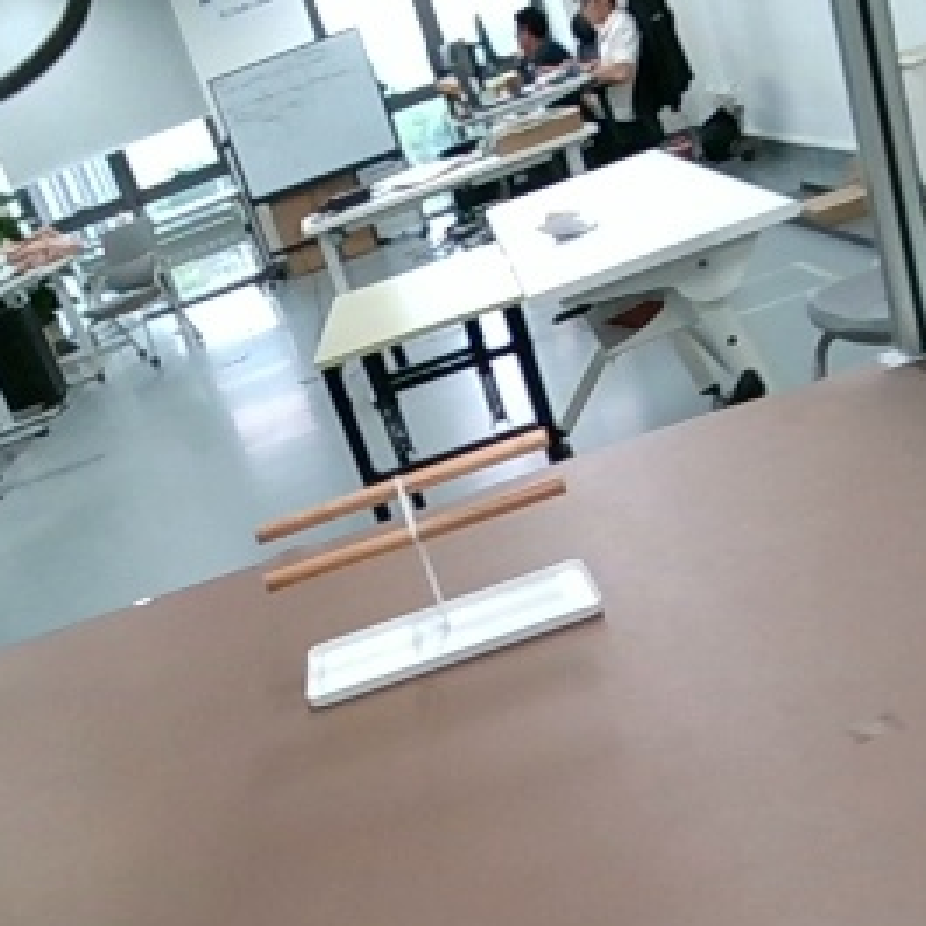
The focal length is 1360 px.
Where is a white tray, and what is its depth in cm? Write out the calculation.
Pixel: (557, 595)
Endpoints: (309, 680), (594, 583)
Span in the image = √((594 − 309)² + (680 − 583)²) = 301 px
Physical span ≈ 23.8 cm
Depth = focal length × physical span / span in the image = 1360 × 23.8 / 301 = 107.5 cm
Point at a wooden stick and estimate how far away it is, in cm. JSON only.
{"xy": [476, 508], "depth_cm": 125.1}
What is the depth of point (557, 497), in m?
1.320
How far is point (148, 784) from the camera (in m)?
1.026
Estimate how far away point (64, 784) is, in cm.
107.8
